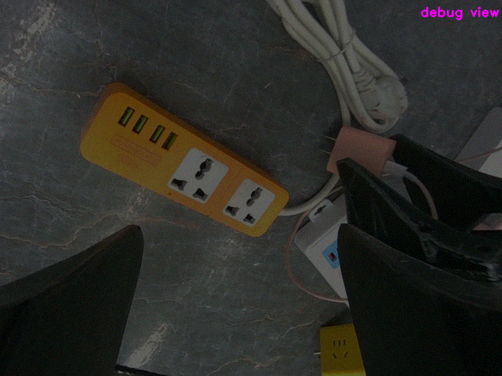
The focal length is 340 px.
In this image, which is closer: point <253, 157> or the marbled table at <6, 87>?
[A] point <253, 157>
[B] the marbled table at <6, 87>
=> [B] the marbled table at <6, 87>
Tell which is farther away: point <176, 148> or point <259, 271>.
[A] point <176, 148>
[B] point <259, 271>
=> [B] point <259, 271>
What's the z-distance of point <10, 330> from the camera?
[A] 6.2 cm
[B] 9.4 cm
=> [A] 6.2 cm
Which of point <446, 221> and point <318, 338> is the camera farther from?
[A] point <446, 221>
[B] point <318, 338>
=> [B] point <318, 338>
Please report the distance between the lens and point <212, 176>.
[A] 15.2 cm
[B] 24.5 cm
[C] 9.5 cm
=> [B] 24.5 cm
